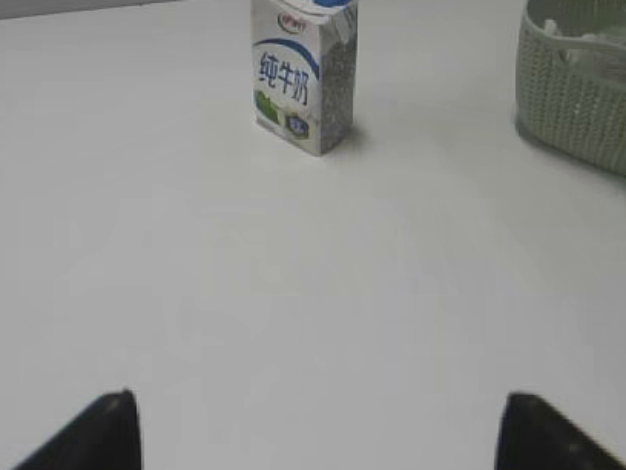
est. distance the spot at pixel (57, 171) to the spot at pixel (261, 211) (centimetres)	14.7
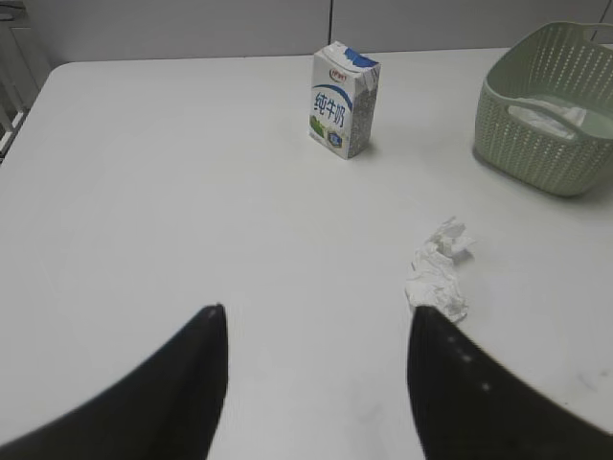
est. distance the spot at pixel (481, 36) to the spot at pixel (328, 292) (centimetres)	48.2
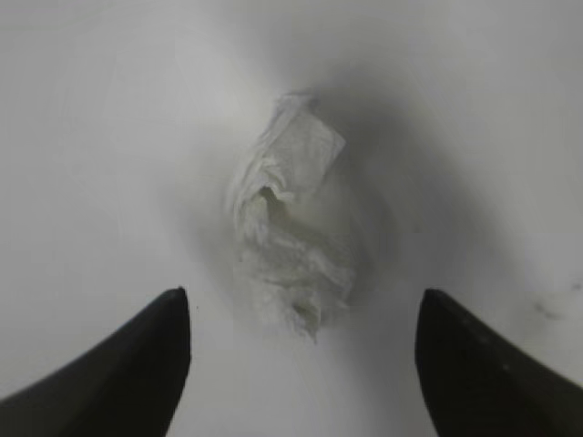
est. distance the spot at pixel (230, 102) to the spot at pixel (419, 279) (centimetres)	11.3
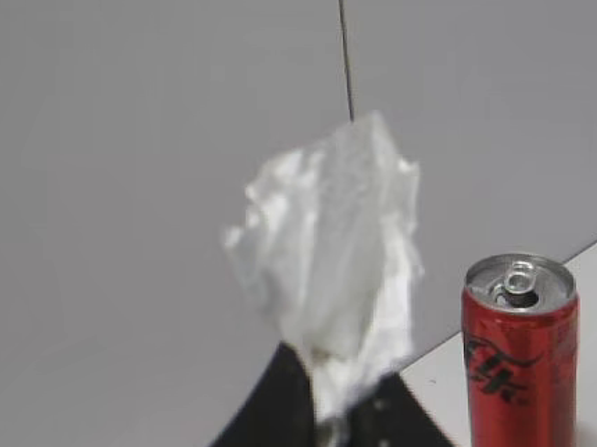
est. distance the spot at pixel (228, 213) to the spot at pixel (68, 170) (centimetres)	9.0
